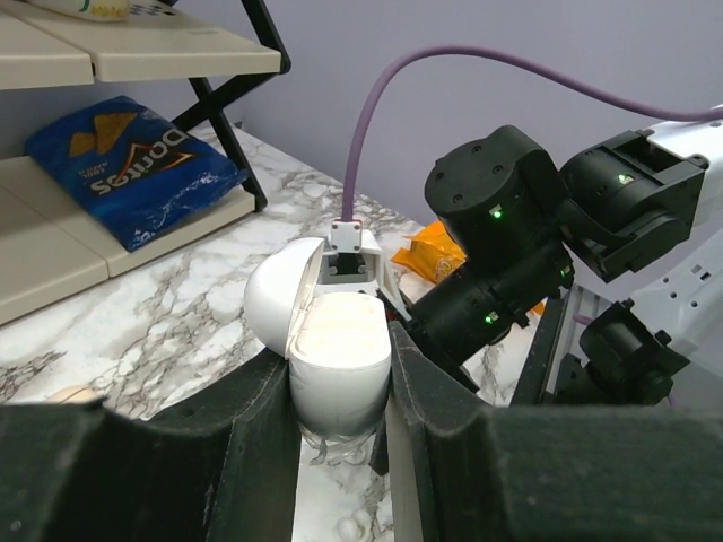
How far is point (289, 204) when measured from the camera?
0.722 m

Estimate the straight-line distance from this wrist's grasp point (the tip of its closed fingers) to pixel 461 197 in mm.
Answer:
136

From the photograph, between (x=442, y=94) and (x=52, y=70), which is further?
(x=442, y=94)

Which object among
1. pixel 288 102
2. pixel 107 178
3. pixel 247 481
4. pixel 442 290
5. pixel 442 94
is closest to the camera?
pixel 247 481

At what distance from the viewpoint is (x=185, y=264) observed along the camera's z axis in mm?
536

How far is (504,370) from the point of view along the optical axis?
54.8 cm

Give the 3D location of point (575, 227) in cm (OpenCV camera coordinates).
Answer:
(12.7, -2.9, 26.6)

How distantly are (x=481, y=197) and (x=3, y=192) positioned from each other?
0.553m

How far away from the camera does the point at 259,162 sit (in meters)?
0.814

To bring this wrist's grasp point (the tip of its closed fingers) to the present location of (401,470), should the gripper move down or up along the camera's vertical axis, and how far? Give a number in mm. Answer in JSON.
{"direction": "down", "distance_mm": 18}

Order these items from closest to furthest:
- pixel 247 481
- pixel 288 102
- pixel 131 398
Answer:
1. pixel 247 481
2. pixel 131 398
3. pixel 288 102

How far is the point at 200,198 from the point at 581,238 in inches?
17.08

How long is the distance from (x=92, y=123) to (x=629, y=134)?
25.42 inches

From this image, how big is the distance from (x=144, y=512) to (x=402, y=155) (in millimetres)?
808

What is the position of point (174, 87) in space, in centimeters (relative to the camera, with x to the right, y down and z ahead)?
(-32.3, -32.1, 74.4)

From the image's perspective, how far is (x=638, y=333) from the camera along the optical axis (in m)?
0.424

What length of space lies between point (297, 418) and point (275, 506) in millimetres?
19

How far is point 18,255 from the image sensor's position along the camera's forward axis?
17.22 inches

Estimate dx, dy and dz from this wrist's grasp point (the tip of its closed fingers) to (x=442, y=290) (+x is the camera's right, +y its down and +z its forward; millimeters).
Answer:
(61, -9, 163)

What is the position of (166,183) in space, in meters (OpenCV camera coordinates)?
(-0.241, -0.113, 0.536)

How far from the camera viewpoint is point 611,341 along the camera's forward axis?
439 millimetres

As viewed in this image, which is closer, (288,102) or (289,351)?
(289,351)

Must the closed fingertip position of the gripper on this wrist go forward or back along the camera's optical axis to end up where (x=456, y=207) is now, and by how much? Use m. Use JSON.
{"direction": "forward", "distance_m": 0.099}

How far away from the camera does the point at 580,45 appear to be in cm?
61.2

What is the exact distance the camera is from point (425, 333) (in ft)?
0.948

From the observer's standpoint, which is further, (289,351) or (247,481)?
(289,351)

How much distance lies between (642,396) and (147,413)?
1.497 feet
